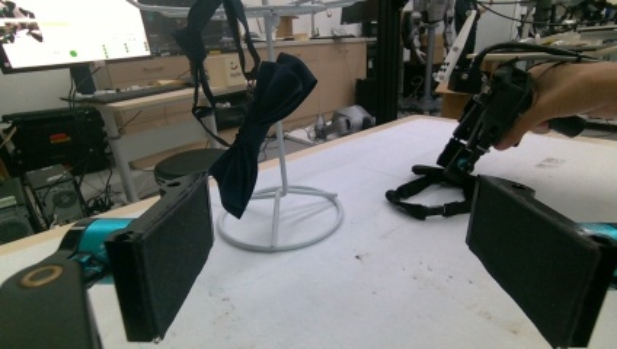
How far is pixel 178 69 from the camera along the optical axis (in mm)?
2380

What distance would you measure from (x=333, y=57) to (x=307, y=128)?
2.555 ft

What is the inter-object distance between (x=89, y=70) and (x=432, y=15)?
3047 mm

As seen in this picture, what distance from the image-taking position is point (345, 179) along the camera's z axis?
43.1cm

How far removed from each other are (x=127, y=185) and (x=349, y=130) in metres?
1.643

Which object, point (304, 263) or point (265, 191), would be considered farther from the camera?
point (265, 191)

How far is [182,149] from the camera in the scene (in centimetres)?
203.0

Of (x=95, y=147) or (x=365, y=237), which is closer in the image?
(x=365, y=237)

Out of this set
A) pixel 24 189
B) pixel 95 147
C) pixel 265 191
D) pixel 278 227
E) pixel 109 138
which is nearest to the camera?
pixel 278 227

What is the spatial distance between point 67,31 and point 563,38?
257.4 cm

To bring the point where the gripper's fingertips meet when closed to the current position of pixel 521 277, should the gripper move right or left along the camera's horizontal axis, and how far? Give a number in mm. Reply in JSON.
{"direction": "right", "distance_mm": 38}

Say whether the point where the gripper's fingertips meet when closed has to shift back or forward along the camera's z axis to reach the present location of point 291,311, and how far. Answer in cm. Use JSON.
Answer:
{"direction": "forward", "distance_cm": 11.0}

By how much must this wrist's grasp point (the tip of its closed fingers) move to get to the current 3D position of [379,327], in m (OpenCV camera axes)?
(0.036, 0.093, 0.093)

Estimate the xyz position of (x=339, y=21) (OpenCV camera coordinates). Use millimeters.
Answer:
(328, -1636, 3354)

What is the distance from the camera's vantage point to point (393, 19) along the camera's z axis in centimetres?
143.1

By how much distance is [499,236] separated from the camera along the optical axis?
78 millimetres

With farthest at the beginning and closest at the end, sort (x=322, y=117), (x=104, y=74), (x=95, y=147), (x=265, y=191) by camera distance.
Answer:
1. (x=322, y=117)
2. (x=95, y=147)
3. (x=104, y=74)
4. (x=265, y=191)

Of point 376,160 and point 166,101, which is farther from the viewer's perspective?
point 166,101

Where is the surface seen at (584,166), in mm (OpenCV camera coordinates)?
(372, -11, 424)

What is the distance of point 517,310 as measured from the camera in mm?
211

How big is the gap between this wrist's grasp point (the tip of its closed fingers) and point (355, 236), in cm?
20.2

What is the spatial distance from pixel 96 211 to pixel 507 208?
207.5 cm

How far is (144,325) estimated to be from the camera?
0.067 metres

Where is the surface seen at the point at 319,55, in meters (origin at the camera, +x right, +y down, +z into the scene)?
(0.100, -1.137, 3.024)

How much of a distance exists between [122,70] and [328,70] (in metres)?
1.793

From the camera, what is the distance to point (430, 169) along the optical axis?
1.286ft

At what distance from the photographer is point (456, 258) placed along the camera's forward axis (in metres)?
0.266
